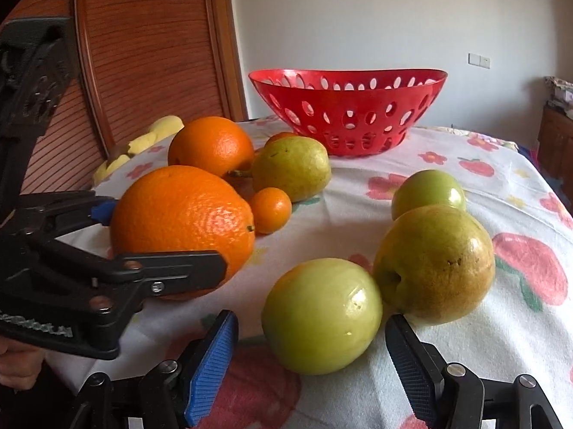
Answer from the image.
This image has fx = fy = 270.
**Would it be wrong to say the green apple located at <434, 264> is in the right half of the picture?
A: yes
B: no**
B

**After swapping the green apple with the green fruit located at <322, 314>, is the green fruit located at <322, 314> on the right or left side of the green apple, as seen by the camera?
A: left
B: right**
B

